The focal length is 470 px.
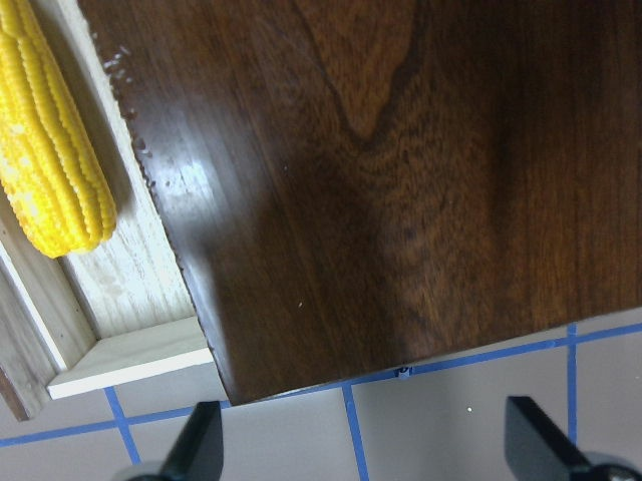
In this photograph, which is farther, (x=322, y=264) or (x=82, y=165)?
(x=82, y=165)

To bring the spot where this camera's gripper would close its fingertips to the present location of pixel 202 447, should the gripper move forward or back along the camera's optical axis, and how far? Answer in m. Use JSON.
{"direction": "back", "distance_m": 0.038}

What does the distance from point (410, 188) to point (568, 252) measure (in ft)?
0.297

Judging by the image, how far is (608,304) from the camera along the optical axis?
24.7 cm

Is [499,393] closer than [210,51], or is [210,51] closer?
[210,51]

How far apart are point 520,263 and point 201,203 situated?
6.24 inches

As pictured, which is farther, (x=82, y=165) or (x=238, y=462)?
(x=238, y=462)

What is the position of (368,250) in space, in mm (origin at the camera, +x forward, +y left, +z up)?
(223, -22, -4)

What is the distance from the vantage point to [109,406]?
489mm

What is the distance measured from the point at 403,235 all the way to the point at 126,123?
0.133 m

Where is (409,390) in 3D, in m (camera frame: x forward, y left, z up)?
(0.500, -0.092, -0.159)

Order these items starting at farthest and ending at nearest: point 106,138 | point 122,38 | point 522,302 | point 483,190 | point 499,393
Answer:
point 499,393 → point 106,138 → point 522,302 → point 483,190 → point 122,38

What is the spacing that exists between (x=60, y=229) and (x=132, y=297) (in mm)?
90

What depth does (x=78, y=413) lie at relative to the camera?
0.490 m

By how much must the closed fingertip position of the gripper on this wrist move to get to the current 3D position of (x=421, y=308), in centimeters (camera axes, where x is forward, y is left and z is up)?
(7.7, -3.8, 2.4)

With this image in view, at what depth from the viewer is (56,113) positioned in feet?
0.815

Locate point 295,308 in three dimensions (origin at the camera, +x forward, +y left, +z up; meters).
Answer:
(0.230, 0.014, -0.033)

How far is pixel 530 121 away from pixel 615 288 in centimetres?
10.5

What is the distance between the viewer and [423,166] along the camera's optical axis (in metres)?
0.211

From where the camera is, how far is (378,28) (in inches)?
7.41

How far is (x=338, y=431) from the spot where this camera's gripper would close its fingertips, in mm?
383

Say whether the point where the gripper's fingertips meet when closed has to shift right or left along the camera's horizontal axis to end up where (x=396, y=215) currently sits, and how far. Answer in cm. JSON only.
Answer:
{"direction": "right", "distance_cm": 2.2}

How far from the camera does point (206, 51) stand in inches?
7.47

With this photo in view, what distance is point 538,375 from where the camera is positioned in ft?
1.650

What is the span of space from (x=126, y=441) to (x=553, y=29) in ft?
1.753

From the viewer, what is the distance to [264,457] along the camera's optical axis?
0.520 meters

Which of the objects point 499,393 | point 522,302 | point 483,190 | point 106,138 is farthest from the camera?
point 499,393
